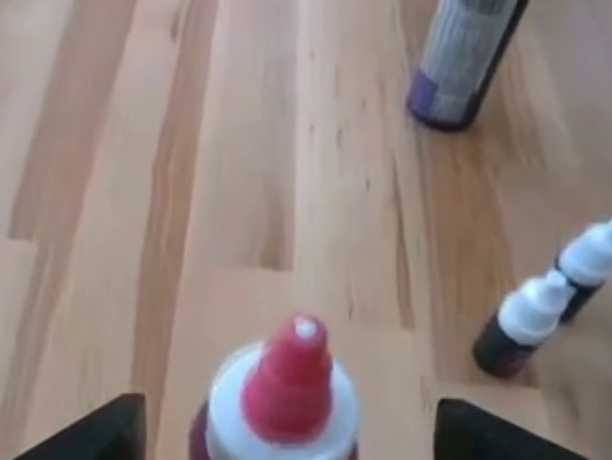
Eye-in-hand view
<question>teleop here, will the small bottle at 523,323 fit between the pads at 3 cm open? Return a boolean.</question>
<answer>true</answer>
